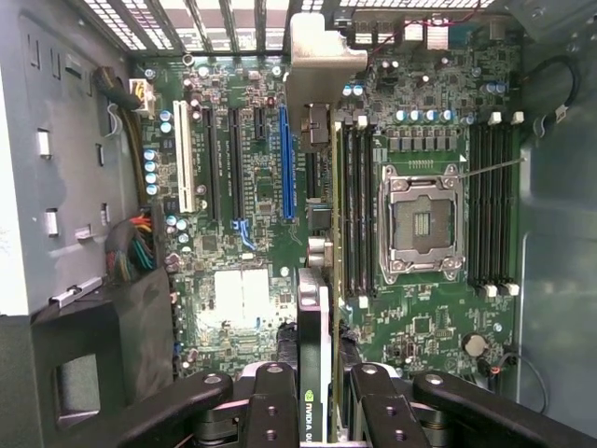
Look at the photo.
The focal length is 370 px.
Question: Do you think pixel x=148, y=293 or pixel x=490, y=306 is closer to the camera?
Answer: pixel x=148, y=293

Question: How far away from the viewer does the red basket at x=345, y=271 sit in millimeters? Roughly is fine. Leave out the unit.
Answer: No red basket visible.

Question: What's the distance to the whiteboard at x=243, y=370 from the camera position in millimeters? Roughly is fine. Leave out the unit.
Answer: Not in this picture.

Question: What is the distance between pixel x=46, y=274 and pixel x=228, y=413, measured point to point in millimeters? Roughly is fine. Leave out the unit.
Answer: 132

